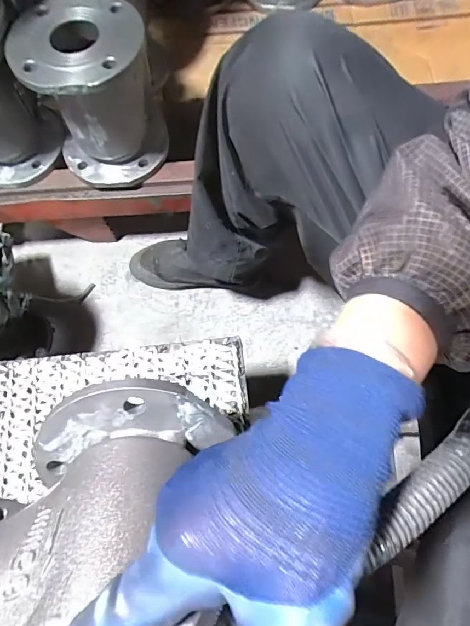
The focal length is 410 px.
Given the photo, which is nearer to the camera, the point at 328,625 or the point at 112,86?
the point at 328,625

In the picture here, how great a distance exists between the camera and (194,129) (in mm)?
802

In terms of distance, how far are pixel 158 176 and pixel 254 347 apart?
33.4 centimetres

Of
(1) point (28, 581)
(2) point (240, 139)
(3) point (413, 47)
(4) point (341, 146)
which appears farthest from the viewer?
(3) point (413, 47)

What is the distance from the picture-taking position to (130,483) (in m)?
0.284

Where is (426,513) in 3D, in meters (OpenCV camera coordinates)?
(0.085, 0.089, 0.185)

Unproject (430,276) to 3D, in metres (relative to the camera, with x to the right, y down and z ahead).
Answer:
(0.090, -0.017, 0.190)

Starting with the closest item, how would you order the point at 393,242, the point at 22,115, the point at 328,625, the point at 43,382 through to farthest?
the point at 328,625 → the point at 393,242 → the point at 43,382 → the point at 22,115

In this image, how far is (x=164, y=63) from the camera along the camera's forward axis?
2.491 feet

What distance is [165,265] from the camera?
70.4 centimetres

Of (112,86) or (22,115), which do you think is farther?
(22,115)

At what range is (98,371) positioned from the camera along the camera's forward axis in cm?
48.4

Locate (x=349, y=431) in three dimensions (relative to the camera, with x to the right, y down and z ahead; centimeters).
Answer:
(4.5, 4.6, 16.2)

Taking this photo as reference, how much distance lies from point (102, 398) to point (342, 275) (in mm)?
210

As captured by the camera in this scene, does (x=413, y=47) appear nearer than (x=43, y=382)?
No

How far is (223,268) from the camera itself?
0.572 metres

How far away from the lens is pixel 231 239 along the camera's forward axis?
20.11 inches

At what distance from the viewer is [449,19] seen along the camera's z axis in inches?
31.14

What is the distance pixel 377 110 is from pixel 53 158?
57.5 cm

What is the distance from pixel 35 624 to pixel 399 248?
0.276m

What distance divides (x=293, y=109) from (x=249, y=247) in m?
0.240

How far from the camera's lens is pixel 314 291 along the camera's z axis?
740mm

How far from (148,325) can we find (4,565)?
0.477 meters
